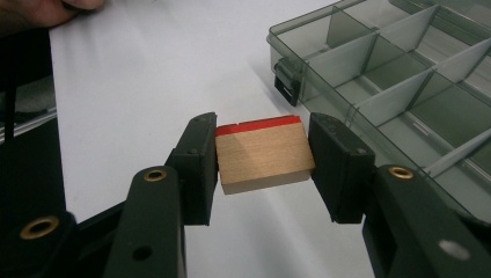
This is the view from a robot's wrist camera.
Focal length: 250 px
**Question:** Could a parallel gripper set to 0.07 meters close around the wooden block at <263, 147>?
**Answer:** Yep.

